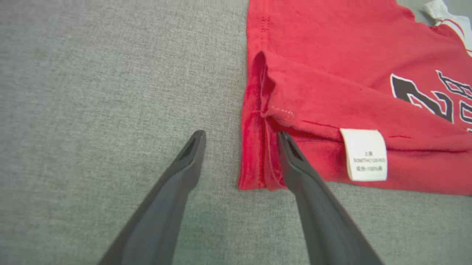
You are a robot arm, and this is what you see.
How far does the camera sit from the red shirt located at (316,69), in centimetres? 14.5 cm
